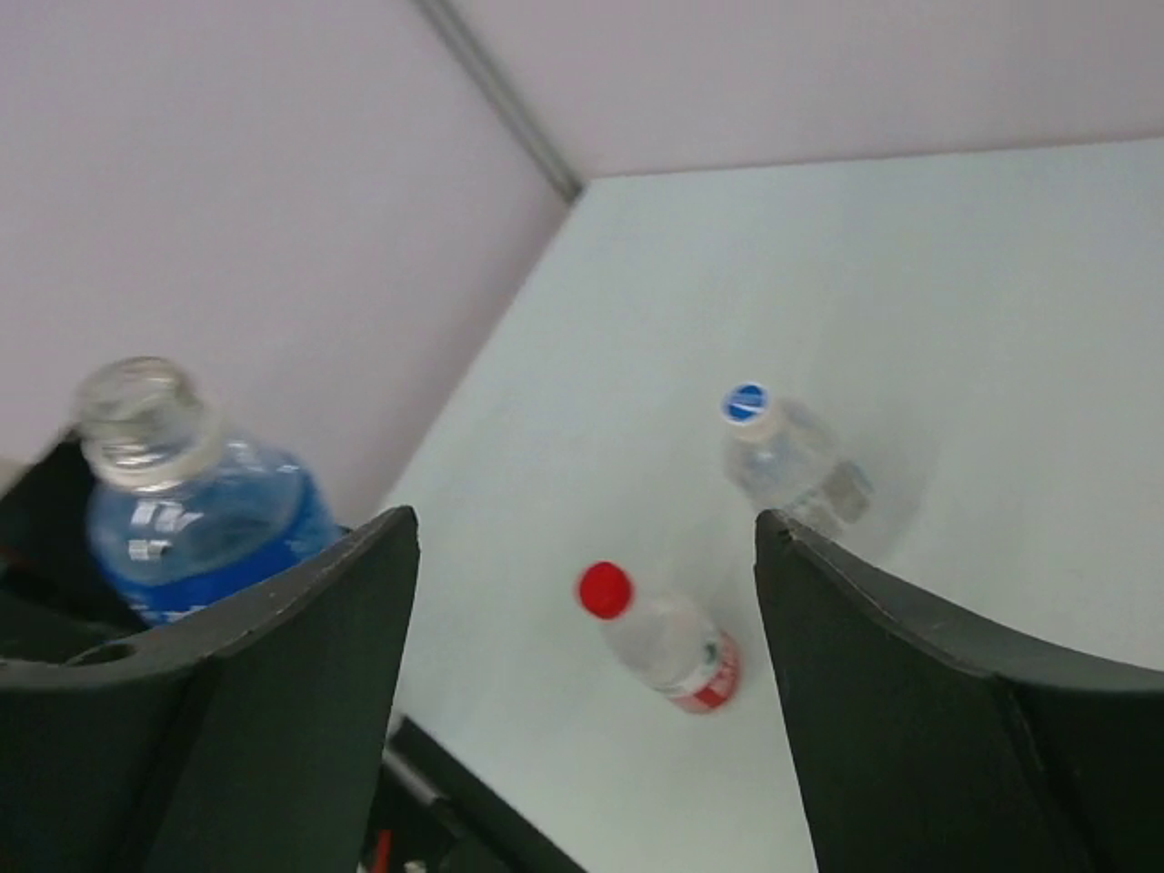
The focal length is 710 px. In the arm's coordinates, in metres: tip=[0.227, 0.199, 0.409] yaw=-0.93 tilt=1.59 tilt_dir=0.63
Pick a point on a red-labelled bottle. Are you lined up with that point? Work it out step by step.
Red-labelled bottle: pixel (661, 635)
Where the gripper would land if it went straight down: (955, 846)
Offset right in the image ≈ -0.116 m
Offset up in the image ≈ 0.109 m
Image right, in the arm's axes = (cos(yaw), sin(yaw)) = (cos(-0.93), sin(-0.93)) = (0.598, -0.802)
Image up, in the arm's axes = (-sin(yaw), cos(yaw)) = (0.802, 0.598)
Move = offset right * image right + offset up * image up = -0.116 * (0.598, -0.802) + 0.109 * (0.802, 0.598) = (0.018, 0.158) m
Goal = tip + move = (0.227, 0.199) + (0.018, 0.158) = (0.245, 0.357) m
Length of the move = sqrt(0.018^2 + 0.158^2) = 0.159 m
Lined up (within 0.02 m)? 0.159 >= 0.02, so no
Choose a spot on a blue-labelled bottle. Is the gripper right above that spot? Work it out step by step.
Blue-labelled bottle: pixel (204, 510)
Where the gripper would land if it went straight down: (955, 846)
Offset right in the image ≈ -0.103 m
Offset up in the image ≈ 0.024 m
Image right, in the arm's axes = (cos(yaw), sin(yaw)) = (cos(-0.93), sin(-0.93)) = (0.598, -0.802)
Image up, in the arm's axes = (-sin(yaw), cos(yaw)) = (0.802, 0.598)
Move = offset right * image right + offset up * image up = -0.103 * (0.598, -0.802) + 0.024 * (0.802, 0.598) = (-0.042, 0.097) m
Goal = tip + move = (0.227, 0.199) + (-0.042, 0.097) = (0.185, 0.296) m
Length of the move = sqrt((-0.042)^2 + 0.097^2) = 0.106 m
Lined up (within 0.02 m)? 0.106 >= 0.02, so no
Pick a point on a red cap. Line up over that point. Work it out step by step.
Red cap: pixel (604, 586)
Where the gripper would land if it went straight down: (955, 846)
Offset right in the image ≈ -0.121 m
Offset up in the image ≈ 0.117 m
Image right, in the arm's axes = (cos(yaw), sin(yaw)) = (cos(-0.93), sin(-0.93)) = (0.598, -0.802)
Image up, in the arm's axes = (-sin(yaw), cos(yaw)) = (0.802, 0.598)
Move = offset right * image right + offset up * image up = -0.121 * (0.598, -0.802) + 0.117 * (0.802, 0.598) = (0.021, 0.167) m
Goal = tip + move = (0.227, 0.199) + (0.021, 0.167) = (0.248, 0.366) m
Length of the move = sqrt(0.021^2 + 0.167^2) = 0.168 m
Lined up before moving (within 0.02 m)? 0.168 >= 0.02, so no
